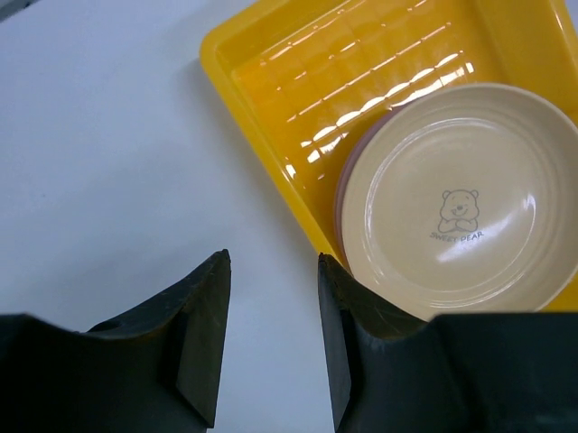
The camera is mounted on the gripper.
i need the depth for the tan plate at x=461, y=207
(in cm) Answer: 27.5cm
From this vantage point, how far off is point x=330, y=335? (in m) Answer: 0.109m
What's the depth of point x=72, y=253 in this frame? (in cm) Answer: 31.3cm
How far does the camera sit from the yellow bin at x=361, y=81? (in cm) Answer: 30.7cm
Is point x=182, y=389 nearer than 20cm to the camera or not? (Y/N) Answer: Y
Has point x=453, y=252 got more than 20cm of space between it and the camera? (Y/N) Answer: Y
